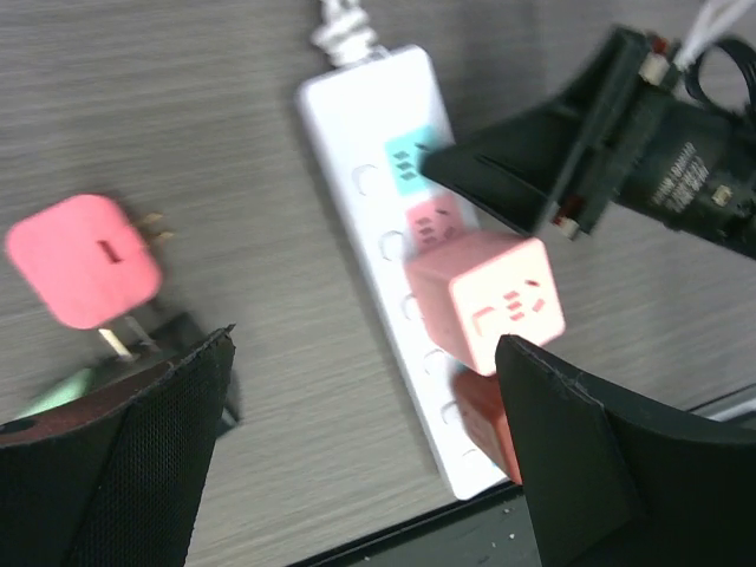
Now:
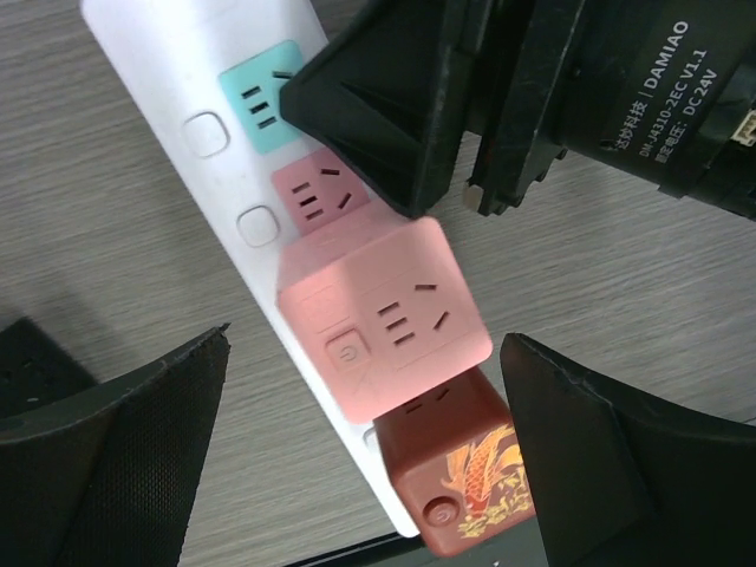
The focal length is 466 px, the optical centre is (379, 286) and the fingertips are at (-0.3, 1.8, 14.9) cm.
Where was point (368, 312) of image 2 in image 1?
[499, 297]
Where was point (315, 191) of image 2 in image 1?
[431, 224]
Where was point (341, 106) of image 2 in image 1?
[477, 170]
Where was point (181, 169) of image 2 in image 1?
[349, 201]
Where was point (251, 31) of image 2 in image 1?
[407, 117]
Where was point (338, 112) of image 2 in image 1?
[476, 173]
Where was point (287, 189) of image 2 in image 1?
[414, 221]
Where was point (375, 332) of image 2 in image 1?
[501, 311]
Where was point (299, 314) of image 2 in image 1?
[459, 297]
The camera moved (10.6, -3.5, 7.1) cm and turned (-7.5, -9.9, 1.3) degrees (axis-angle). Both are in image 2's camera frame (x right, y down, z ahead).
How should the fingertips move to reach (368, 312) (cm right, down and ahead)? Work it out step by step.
Match in image 1: (499, 297)
Lens distortion: small
Without the rotation = (499, 297) rotated by (7.5, 9.9, -1.3) degrees = (590, 231)
Parallax in x = 590 - 368 = 222 px
Pixels from centre = 590 - 379 = 211 px
Depth = (focal length * move right - pixels from centre * move ahead) / parallax = (466 * 10.6 - 211 * 7.1) / 222 = (4939.6 - 1498.1) / 222 = 3441.5 / 222 = 15.5 cm
Right of the camera = (x - centre x) * depth / focal length = (368 - 379) * 15.5 / 466 = -0.4 cm
Down from the camera = (y - centre y) * depth / focal length = (312 - 286) * 15.5 / 466 = 0.9 cm
From the fingertips = (right, down, depth) - fingertips = (-0.4, 0.9, 15.5) - (-0.3, 1.8, 14.9) = (-0.1, -0.9, 0.6) cm
Between the fingers? maybe
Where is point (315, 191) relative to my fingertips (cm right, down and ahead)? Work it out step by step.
Match in image 1: (431, 224)
Lens distortion: small
Without the rotation = (431, 224) rotated by (7.5, 9.9, -1.3) degrees = (515, 155)
Parallax in x = 515 - 315 = 200 px
Pixels from centre = 515 - 379 = 136 px
Depth = (focal length * move right - pixels from centre * move ahead) / parallax = (466 * 10.6 - 136 * 7.1) / 200 = (4939.6 - 965.6) / 200 = 3974 / 200 = 19.9 cm
Right of the camera = (x - centre x) * depth / focal length = (315 - 379) * 19.9 / 466 = -2.7 cm
Down from the camera = (y - centre y) * depth / focal length = (191 - 286) * 19.9 / 466 = -4.1 cm
From the fingertips = (right, down, depth) - fingertips = (-2.7, -4.1, 19.9) - (-0.3, 1.8, 14.9) = (-2.4, -5.9, 5.0) cm
Between the fingers? no
